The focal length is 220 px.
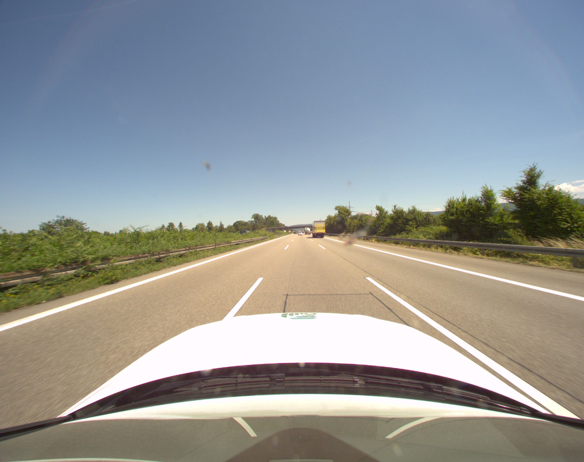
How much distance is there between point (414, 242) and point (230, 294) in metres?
21.4

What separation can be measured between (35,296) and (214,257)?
8.29 meters

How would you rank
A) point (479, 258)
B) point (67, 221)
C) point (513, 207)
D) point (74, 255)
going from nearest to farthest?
point (74, 255) < point (479, 258) < point (513, 207) < point (67, 221)

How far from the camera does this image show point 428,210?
25860 mm

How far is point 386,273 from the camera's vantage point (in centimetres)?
764

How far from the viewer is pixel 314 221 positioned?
5010cm

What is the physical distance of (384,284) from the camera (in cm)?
612

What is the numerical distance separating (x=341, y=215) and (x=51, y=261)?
6204 cm

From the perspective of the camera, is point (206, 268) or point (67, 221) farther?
point (67, 221)

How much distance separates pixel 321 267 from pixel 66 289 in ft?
25.4

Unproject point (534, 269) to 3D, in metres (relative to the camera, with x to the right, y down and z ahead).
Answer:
(8.63, 1.43, 7.92)

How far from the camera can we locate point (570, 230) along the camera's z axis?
1096 centimetres

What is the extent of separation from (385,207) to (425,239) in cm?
1572

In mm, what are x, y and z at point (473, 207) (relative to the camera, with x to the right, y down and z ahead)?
(13564, -1664, 16671)

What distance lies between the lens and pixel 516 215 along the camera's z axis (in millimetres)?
13787

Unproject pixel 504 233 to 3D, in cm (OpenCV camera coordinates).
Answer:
(1294, 23, 1356)

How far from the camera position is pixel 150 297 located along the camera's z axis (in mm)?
5257

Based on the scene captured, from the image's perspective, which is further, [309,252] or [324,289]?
[309,252]

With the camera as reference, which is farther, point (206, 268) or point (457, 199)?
point (457, 199)

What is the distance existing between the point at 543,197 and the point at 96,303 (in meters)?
19.8

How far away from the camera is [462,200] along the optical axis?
18.2 m

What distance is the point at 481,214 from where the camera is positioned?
1620 cm

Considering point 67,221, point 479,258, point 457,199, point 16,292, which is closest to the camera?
point 16,292
